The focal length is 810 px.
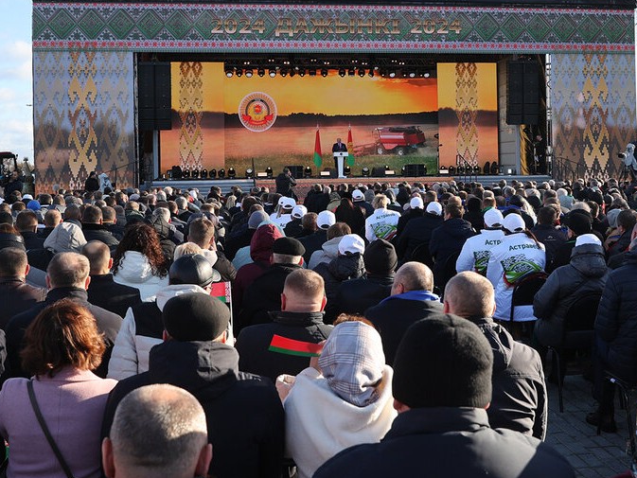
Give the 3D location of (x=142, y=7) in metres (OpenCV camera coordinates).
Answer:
(-5.18, -6.83, 23.89)

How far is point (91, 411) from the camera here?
3.12m

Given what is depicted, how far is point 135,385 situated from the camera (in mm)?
3076

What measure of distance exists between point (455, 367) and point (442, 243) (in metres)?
6.75

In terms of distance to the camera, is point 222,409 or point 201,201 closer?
point 222,409

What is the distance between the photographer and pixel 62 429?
10.1ft

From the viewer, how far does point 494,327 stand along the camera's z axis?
3736mm

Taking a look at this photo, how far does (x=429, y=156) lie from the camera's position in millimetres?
28934

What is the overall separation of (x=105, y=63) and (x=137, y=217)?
50.3 ft

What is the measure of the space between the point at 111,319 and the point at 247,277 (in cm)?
224

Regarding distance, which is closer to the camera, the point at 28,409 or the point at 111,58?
the point at 28,409

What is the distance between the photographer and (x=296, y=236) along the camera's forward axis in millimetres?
9467

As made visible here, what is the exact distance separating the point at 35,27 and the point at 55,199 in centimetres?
1385

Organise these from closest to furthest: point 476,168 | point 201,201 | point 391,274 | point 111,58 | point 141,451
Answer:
1. point 141,451
2. point 391,274
3. point 201,201
4. point 111,58
5. point 476,168

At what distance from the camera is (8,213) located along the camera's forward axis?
907 centimetres

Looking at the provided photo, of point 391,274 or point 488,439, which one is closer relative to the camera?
point 488,439

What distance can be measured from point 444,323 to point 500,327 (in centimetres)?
170

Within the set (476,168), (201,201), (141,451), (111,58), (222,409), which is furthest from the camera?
(476,168)

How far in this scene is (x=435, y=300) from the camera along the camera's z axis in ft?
14.7

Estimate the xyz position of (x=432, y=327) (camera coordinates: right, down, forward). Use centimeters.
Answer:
(30, 24, 217)

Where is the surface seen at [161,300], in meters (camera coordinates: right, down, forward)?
(-0.78, 0.31, 4.05)

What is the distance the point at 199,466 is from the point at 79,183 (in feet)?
76.3

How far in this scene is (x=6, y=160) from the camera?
34.3m
